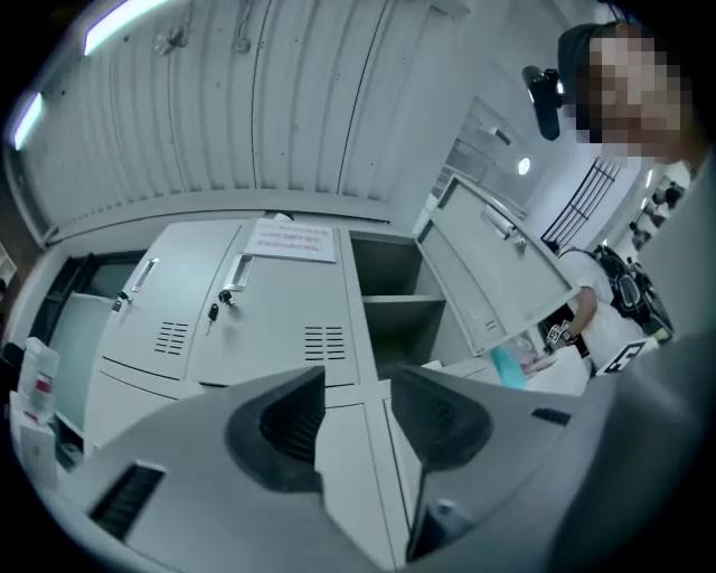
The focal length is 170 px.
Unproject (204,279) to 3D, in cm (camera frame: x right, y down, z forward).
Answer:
(-33.7, -1.4, 28.9)

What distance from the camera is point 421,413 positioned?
2.61 inches

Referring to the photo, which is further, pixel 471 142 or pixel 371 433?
pixel 471 142

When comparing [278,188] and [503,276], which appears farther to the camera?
[278,188]

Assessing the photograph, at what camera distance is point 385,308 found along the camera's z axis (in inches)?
18.43

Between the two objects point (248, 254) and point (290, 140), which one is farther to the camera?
point (290, 140)

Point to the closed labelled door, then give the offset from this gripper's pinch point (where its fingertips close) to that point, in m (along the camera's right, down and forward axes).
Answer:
(237, 272), offset (-0.260, -0.080, 0.194)

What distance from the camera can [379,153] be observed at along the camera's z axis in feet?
3.959

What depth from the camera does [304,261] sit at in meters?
0.378

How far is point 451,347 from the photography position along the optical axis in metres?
0.452

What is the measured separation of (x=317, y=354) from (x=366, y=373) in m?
0.087

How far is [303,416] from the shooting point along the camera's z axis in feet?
0.212

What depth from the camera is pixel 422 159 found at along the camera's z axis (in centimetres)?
106.3

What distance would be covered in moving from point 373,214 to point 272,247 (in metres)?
1.259

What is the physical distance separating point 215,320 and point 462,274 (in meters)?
0.528

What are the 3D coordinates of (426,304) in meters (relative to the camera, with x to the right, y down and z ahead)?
(0.207, 0.061, 0.504)

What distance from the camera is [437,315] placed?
527 mm

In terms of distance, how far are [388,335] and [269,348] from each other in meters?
0.498
